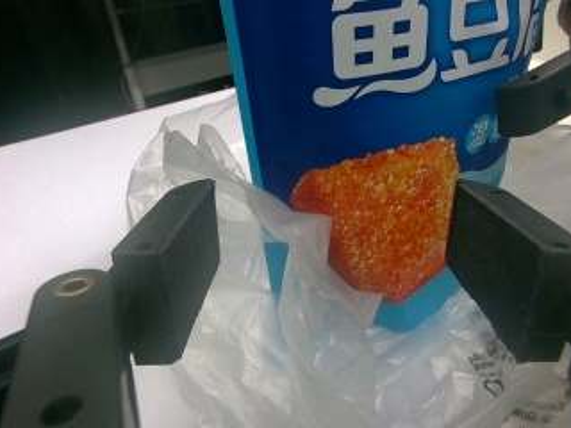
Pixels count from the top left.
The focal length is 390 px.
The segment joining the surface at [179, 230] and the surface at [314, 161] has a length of 0.07 m.
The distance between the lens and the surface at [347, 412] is 0.17 m.
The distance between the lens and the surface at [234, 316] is 0.21 m.
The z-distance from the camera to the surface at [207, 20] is 1.62 m.
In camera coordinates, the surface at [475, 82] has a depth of 0.15 m.
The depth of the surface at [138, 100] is 1.67 m.
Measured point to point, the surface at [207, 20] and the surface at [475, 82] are 1.70 m apart.
